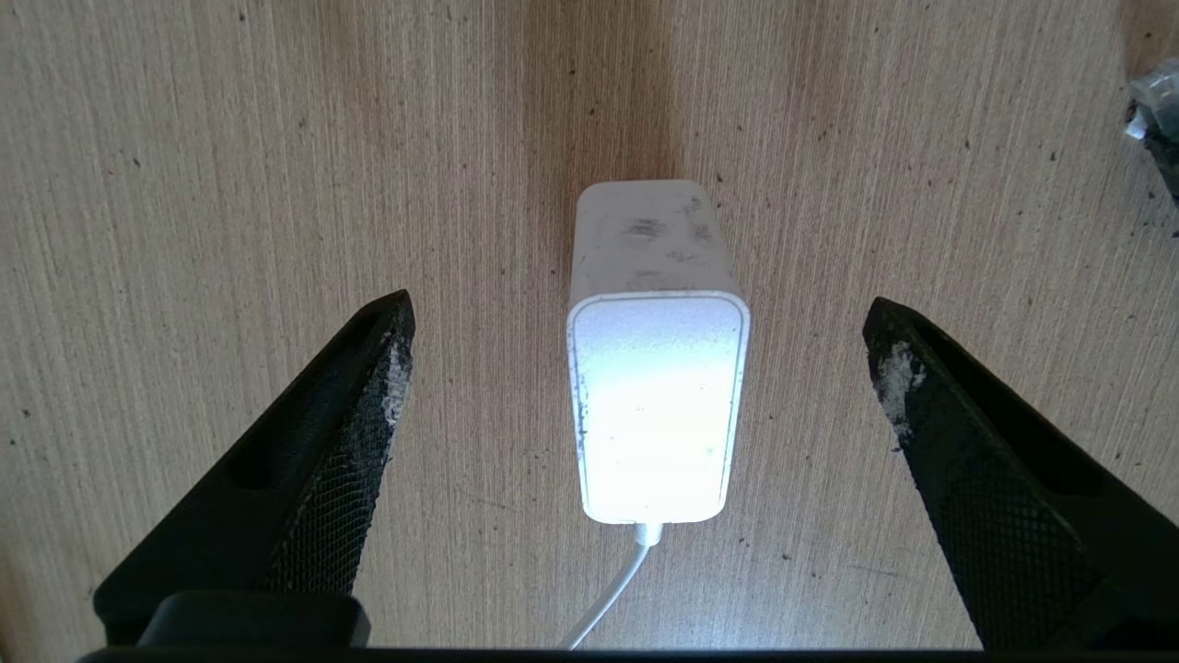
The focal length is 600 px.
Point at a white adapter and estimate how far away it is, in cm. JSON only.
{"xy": [657, 325], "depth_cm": 8.3}
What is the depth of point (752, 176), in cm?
14.1
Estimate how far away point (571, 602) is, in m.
0.181
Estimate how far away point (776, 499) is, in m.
0.169
